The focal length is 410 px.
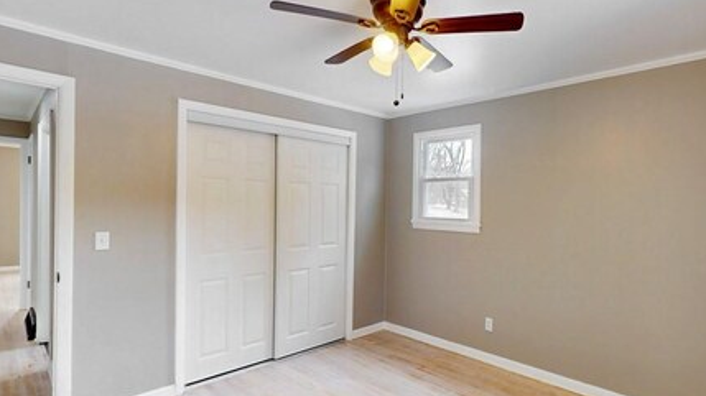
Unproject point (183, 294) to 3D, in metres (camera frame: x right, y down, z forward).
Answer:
(-1.20, 0.71, 3.17)

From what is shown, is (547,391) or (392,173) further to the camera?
(392,173)

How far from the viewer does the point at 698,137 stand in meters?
2.39

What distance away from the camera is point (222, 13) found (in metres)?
2.32

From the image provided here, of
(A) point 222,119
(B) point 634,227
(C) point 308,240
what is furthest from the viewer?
(C) point 308,240

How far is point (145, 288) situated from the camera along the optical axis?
3024 millimetres

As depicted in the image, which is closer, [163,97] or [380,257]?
[163,97]

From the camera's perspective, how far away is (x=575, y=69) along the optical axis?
2.81 m

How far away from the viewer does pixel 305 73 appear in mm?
3241

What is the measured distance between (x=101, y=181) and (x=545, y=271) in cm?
324

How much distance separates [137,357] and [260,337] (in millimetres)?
992

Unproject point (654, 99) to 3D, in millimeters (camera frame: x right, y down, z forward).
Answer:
(2057, -674, 2594)

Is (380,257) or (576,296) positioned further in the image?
(380,257)

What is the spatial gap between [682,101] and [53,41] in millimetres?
3912

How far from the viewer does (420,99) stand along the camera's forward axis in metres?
3.82

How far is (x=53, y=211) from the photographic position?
2.88 m

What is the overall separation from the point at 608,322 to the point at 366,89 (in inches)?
105

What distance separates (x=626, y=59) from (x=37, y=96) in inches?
188

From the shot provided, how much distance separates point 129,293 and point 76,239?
18.7 inches

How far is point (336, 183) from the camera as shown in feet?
13.8

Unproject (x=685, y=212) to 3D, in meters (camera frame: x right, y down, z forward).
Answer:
(2.17, 0.10, 2.44)

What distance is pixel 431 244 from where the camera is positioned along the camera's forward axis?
4.08 m

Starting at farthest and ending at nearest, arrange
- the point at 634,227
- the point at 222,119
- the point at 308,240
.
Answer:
the point at 308,240 > the point at 222,119 > the point at 634,227
